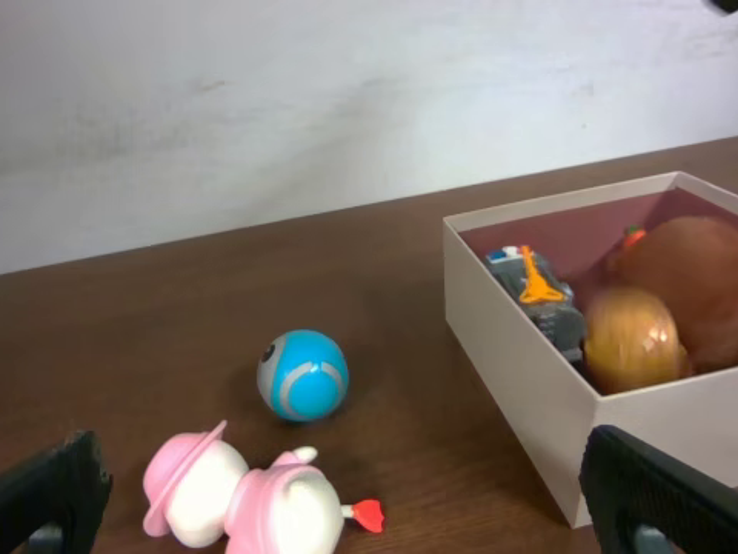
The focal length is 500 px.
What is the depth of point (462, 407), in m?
0.329
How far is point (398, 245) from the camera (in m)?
0.535
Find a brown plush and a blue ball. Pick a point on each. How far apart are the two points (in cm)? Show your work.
Brown plush: at (697, 263), depth ≈ 30.2 cm
Blue ball: at (305, 379), depth ≈ 30.4 cm
Gap across the image ≈ 24.9 cm
Depth gap = 30.4 - 30.2 = 0.2 cm
Total distance = √(gap across the image² + depth gap²) = √(24.9² + 0.2²) = 24.9 cm
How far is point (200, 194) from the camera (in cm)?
60.2
